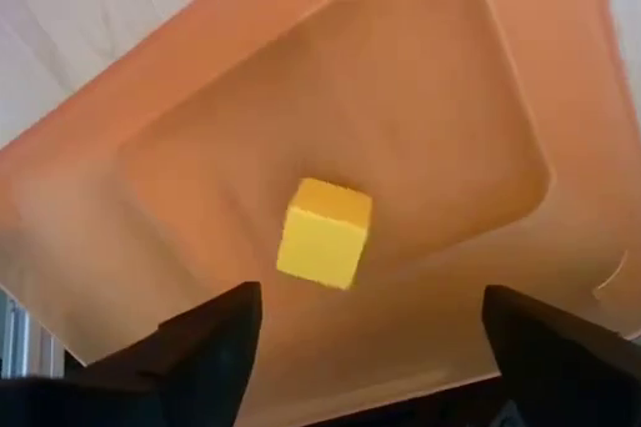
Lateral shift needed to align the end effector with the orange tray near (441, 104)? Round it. Relative to the jaws, the side-to-side position of the orange tray near (441, 104) is 3 centimeters right.
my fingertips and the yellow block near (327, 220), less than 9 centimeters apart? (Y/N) Y
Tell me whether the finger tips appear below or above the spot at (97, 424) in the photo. The finger tips appear above the spot at (97, 424) in the photo.
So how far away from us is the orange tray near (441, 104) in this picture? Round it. Looking through the camera, the orange tray near (441, 104) is about 15 centimeters away.
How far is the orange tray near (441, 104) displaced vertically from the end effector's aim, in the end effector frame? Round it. Measured in the wrist cam image, the orange tray near (441, 104)'s vertical distance from the end effector's aim line is 5 centimeters up.
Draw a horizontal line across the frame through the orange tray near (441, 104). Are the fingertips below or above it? The fingertips appear below the orange tray near (441, 104) in the frame.
